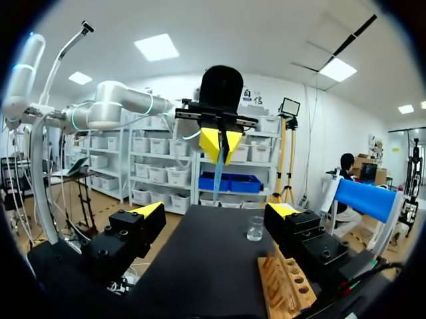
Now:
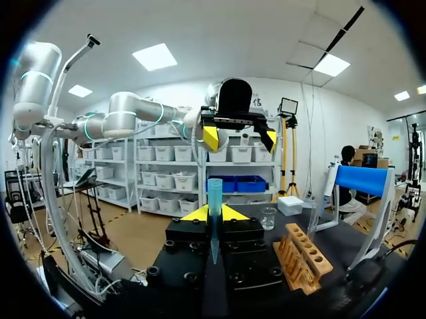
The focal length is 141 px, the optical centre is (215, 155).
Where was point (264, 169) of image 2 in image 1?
[260, 170]
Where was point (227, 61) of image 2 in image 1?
[230, 56]
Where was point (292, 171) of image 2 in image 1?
[288, 173]
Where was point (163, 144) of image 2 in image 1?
[159, 136]
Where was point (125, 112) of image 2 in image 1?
[110, 103]
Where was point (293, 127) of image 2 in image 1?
[293, 129]
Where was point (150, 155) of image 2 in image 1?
[145, 147]
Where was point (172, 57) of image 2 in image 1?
[174, 48]
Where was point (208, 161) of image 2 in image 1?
[202, 157]
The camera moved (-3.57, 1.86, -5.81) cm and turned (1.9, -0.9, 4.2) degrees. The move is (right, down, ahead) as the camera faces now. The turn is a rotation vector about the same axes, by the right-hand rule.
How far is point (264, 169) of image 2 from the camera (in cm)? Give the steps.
Same point in image 1: (260, 170)
Lens distortion: small
Corrected for the turn = (260, 170) rotated by (-1.9, 0.9, -4.2) degrees = (264, 171)
Parallax in y = 171 - 169 = 2 px, too small to triangulate
Depth by eye ≈ 243.4 cm
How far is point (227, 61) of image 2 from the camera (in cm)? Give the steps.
Same point in image 1: (230, 56)
Lens distortion: too large to triangulate
Depth by eye ≈ 201.8 cm
